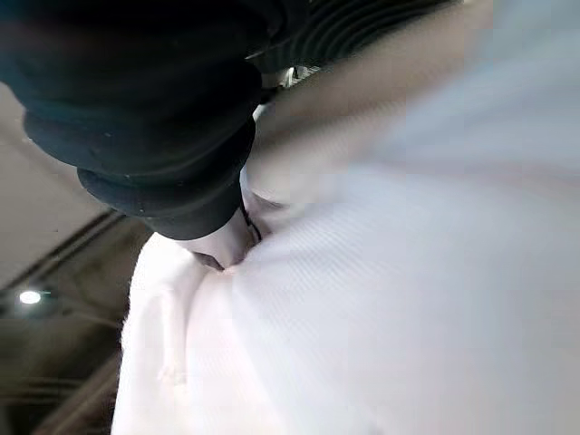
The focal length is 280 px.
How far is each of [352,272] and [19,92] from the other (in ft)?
0.283

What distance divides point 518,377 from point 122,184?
10.6 cm

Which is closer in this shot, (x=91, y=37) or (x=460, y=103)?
(x=91, y=37)

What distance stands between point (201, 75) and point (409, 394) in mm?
89

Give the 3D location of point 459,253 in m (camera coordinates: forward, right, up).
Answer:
(0.078, 0.049, -0.006)

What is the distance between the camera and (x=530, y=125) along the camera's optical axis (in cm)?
7.9

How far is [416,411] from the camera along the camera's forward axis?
68 mm

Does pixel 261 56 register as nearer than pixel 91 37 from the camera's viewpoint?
No

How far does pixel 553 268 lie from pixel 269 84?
8.8 centimetres

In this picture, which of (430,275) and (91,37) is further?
(430,275)

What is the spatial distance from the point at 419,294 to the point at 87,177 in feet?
0.309

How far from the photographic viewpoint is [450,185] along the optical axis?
82 millimetres

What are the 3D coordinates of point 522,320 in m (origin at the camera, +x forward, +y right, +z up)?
(0.068, 0.058, -0.021)

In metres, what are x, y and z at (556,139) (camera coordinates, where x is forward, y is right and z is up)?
(0.075, 0.074, 0.025)

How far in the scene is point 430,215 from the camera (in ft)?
0.268

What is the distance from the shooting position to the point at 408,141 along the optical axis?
0.090m

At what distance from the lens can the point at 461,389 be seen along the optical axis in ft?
0.220

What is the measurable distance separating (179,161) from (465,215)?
77 mm

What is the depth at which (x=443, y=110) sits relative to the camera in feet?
0.292

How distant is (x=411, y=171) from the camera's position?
0.087 metres

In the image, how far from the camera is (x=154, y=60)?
5.4 cm
